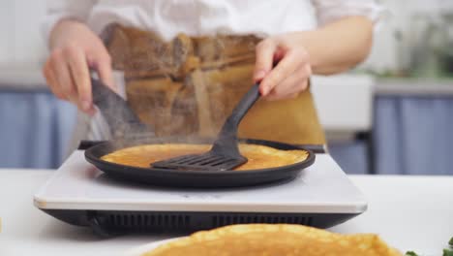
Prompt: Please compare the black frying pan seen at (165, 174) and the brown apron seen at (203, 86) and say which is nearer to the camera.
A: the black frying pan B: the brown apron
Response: A

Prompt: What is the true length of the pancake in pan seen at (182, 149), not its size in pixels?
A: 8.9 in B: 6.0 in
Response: A

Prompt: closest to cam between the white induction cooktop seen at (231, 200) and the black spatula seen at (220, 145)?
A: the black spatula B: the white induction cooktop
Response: B

